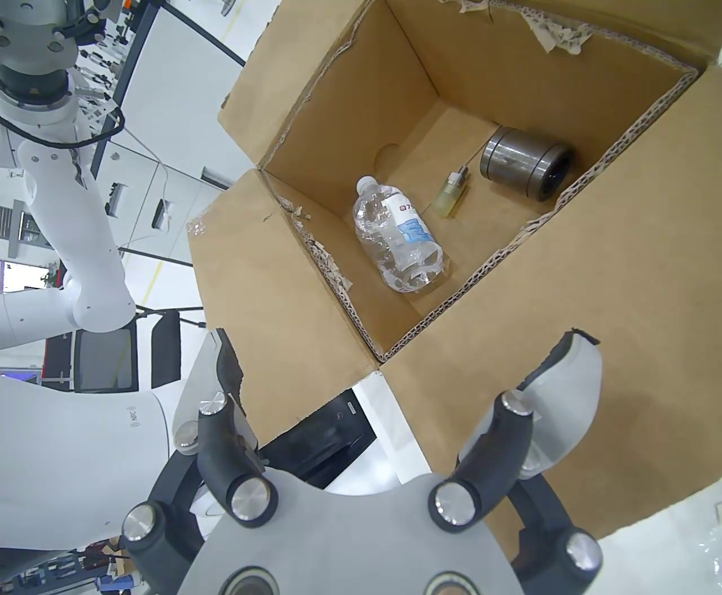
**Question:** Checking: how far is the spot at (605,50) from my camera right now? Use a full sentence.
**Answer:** Relative to the camera, the spot at (605,50) sits at a depth of 13.0 cm.

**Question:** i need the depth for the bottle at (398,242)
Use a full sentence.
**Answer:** From where the picture was taken, the bottle at (398,242) is about 33.8 cm away.

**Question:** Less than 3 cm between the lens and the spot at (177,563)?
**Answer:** no

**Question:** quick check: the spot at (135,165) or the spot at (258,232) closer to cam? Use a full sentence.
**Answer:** Depth-wise, of the spot at (135,165) and the spot at (258,232), the nearer is the spot at (258,232).

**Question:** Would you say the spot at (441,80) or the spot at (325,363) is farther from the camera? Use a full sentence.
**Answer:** Of the pair the spot at (441,80) and the spot at (325,363), the one farther out is the spot at (441,80).

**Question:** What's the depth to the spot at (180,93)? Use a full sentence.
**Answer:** Seen from the camera, the spot at (180,93) lies at a depth of 68.3 cm.

